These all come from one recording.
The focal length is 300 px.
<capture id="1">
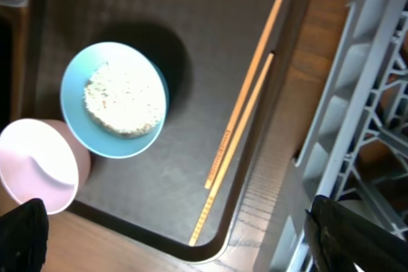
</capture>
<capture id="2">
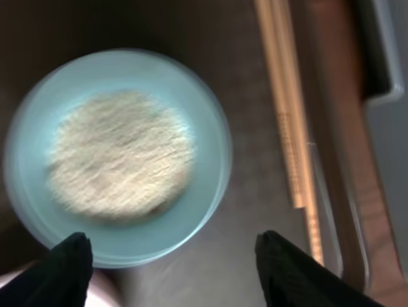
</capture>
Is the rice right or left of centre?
left
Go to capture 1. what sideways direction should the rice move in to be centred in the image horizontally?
right
